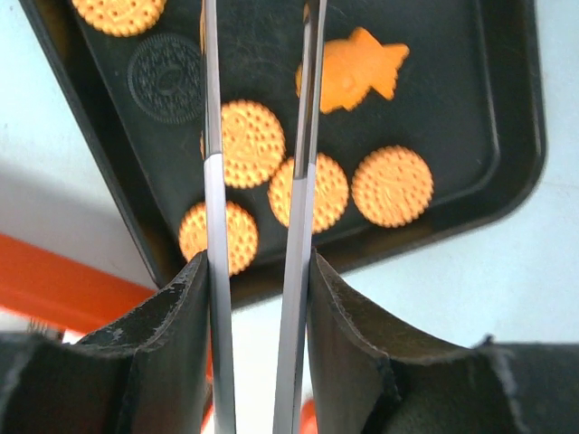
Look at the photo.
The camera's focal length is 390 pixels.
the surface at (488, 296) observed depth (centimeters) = 29
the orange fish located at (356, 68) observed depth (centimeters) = 21
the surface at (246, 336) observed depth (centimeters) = 27
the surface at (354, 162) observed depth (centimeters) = 24
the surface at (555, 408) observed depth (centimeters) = 3
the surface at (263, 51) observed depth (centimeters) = 22
